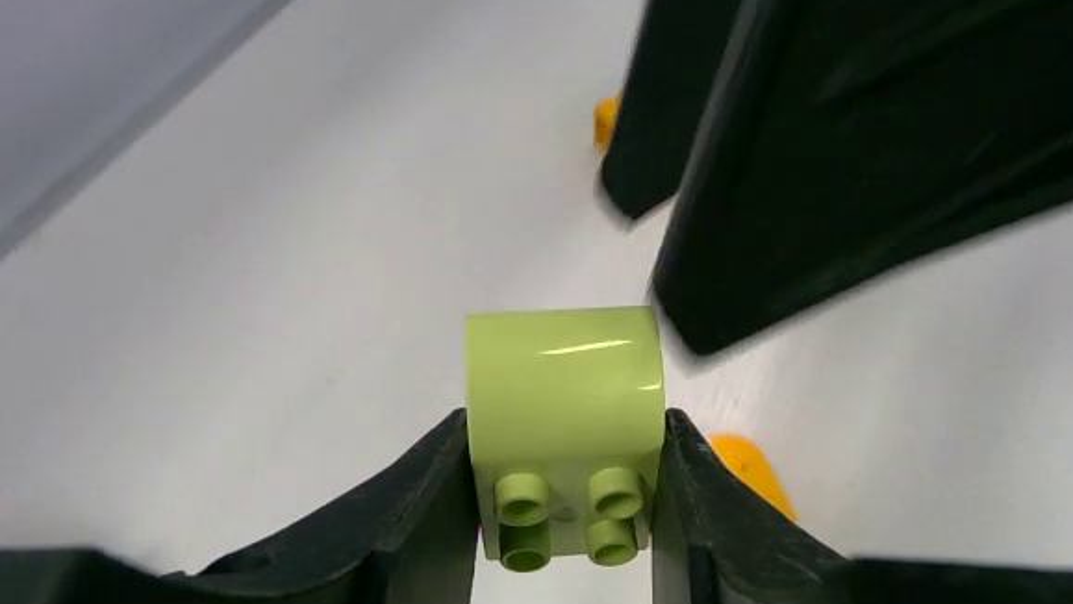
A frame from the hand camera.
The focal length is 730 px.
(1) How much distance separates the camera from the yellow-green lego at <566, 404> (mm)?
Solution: Around 113 millimeters.
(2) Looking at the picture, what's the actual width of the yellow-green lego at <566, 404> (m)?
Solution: Maybe 0.030 meters.
